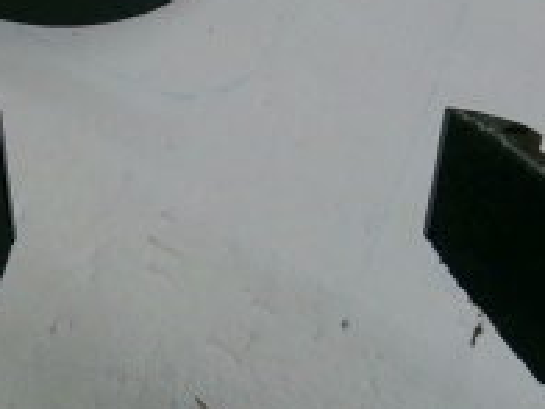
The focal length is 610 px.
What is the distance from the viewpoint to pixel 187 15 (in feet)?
0.902

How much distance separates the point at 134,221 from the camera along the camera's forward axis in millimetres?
197

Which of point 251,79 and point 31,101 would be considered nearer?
point 31,101

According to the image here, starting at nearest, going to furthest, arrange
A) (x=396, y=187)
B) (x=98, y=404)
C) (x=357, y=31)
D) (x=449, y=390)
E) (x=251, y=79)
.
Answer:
(x=98, y=404)
(x=449, y=390)
(x=396, y=187)
(x=251, y=79)
(x=357, y=31)

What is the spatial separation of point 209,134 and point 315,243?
59 millimetres

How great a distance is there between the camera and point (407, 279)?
0.680 feet

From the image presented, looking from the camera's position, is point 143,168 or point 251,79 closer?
point 143,168

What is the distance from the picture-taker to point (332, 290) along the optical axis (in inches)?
7.79

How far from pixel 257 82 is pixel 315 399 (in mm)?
134

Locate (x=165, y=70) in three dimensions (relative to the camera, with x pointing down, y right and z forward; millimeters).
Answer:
(-56, -45, 247)

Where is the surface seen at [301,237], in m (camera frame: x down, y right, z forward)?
(0.011, 0.009, 0.208)

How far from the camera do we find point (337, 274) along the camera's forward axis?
0.202 m

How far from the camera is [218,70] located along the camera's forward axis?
25.4 cm

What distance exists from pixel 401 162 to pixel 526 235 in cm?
15.2

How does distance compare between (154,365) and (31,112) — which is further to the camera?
(31,112)

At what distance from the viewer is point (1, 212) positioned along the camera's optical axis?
95 millimetres

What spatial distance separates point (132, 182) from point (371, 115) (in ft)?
0.346

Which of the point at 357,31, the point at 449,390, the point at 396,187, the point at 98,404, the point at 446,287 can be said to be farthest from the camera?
the point at 357,31

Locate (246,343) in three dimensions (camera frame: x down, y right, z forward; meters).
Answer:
(0.041, -0.008, 0.179)

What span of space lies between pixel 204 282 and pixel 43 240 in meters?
0.053

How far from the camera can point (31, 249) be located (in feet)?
0.596

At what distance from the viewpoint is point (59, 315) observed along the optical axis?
0.170 m

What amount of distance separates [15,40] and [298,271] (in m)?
0.153
